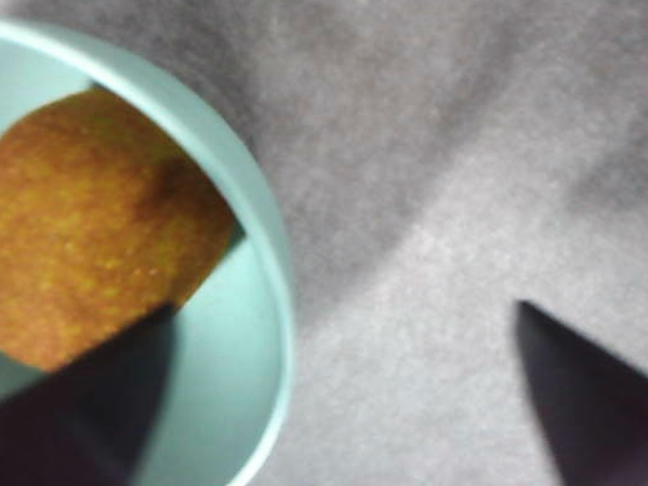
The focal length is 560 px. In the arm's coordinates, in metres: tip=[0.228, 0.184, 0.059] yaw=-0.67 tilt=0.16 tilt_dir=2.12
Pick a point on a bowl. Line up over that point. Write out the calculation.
Bowl: pixel (1, 67)
Going straight down, the gripper lands at: (366, 249)
Gap right in the picture ≈ -0.087 m
Gap up in the picture ≈ 0.050 m
Picture right, in the arm's axes = (cos(yaw), sin(yaw)) = (cos(-0.67), sin(-0.67)) = (0.784, -0.621)
Picture up, in the arm's axes = (-sin(yaw), cos(yaw)) = (0.621, 0.784)
Move = gap right × picture right + gap up × picture up = -0.087 × (0.784, -0.621) + 0.050 × (0.621, 0.784) = (-0.037, 0.093) m
Goal = tip + move = (0.228, 0.184) + (-0.037, 0.093) = (0.191, 0.277) m
Length of the move = √((-0.037)² + 0.093²) = 0.100 m
Lined up already (within 0.02 m)? 0.100 ≥ 0.02, so no
